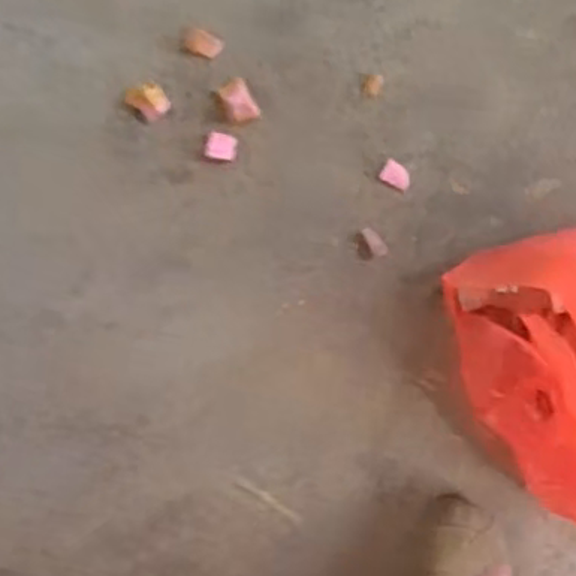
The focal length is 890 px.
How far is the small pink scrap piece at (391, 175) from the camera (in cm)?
83.0
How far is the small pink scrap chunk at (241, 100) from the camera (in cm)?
79.7
